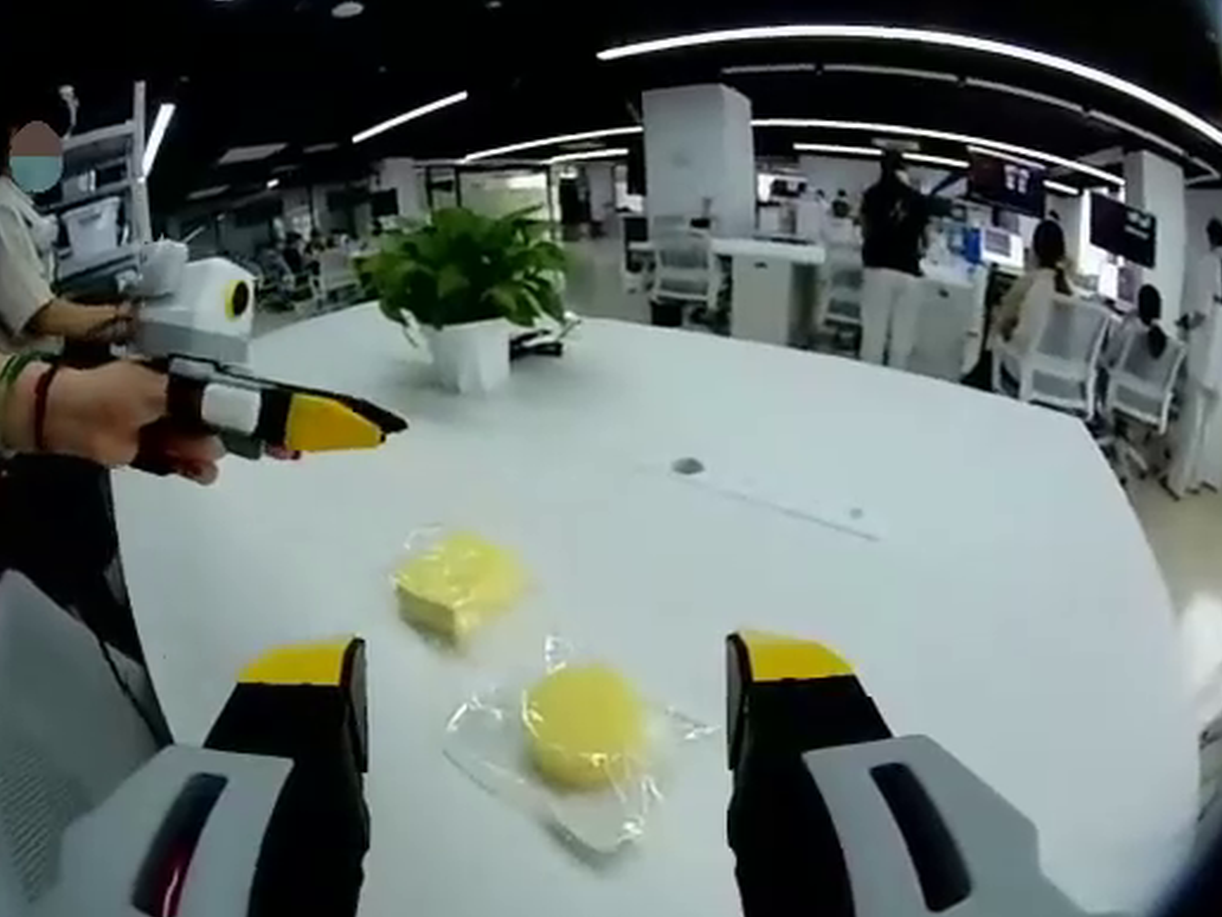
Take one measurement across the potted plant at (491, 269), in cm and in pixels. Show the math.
True size: about 26.4 cm
Edge pixels: (421, 328), (539, 230)
Size in the image = sqrt((539 - 421)^2 + (328 - 230)^2) = 153 px
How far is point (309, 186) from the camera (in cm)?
520.4
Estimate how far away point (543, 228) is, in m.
0.83
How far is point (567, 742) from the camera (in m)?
0.25
